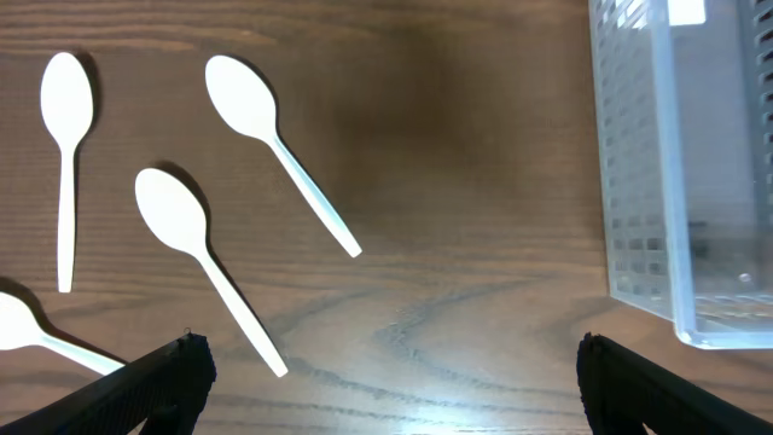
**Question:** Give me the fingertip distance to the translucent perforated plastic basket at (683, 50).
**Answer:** About 31.3 centimetres straight-line.

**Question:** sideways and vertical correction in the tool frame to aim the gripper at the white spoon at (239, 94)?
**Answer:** In the gripper frame, pointing the fingers straight at the white spoon at (239, 94) calls for a shift of 10.8 centimetres to the left and 2.8 centimetres up.

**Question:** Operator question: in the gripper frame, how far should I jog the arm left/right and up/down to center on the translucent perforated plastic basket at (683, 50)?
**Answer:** It's 20.7 centimetres to the right and 5.8 centimetres up in the gripper's frame.

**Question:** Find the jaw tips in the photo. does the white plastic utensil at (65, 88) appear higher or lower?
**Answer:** The white plastic utensil at (65, 88) is higher in the photo.

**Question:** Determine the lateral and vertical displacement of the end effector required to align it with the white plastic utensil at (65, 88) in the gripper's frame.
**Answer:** Aligning the claw with the white plastic utensil at (65, 88) in the gripper frame takes 23.6 centimetres to the left and 3.2 centimetres up.

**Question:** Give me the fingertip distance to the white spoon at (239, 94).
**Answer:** About 24.6 centimetres straight-line.

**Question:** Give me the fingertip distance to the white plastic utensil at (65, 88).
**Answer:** About 32.7 centimetres straight-line.

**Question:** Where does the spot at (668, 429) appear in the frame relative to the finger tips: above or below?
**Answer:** In the frame, the spot at (668, 429) is below the finger tips.

